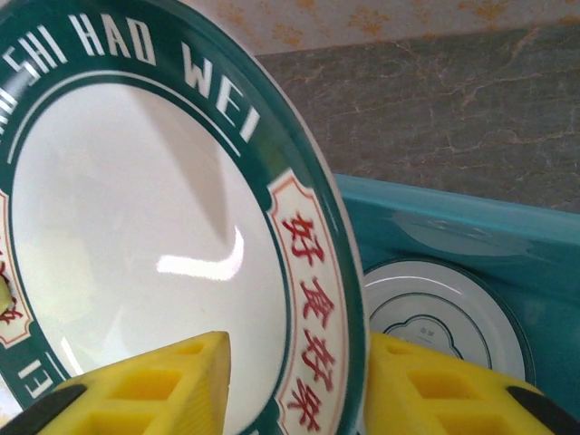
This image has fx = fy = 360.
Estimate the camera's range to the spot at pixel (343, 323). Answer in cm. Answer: 7.6 centimeters.
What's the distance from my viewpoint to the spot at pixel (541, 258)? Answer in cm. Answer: 19.4 centimeters.
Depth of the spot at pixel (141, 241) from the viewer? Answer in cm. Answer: 13.2 centimeters.
